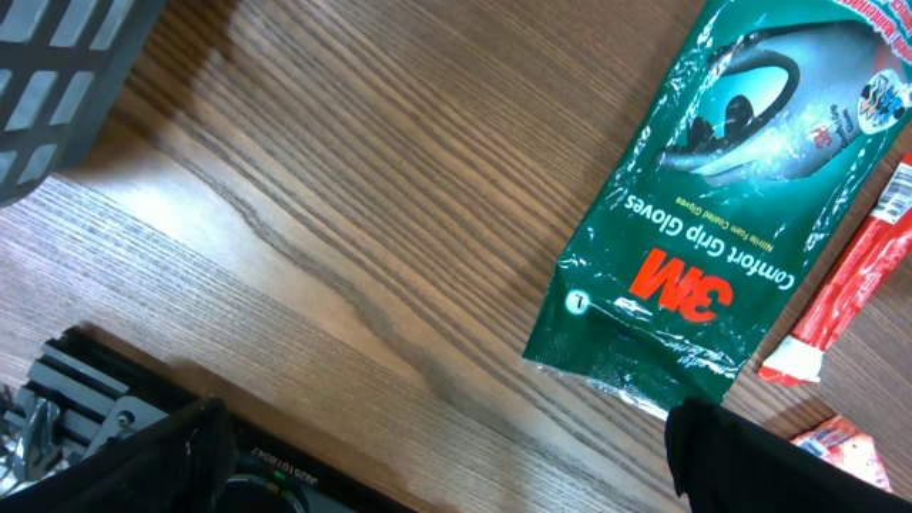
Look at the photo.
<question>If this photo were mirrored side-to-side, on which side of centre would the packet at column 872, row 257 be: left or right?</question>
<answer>Left</answer>
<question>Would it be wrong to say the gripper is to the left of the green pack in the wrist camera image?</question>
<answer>No</answer>
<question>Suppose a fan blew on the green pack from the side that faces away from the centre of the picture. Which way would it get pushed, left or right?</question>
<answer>Left</answer>
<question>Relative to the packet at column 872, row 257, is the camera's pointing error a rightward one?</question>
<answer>No</answer>
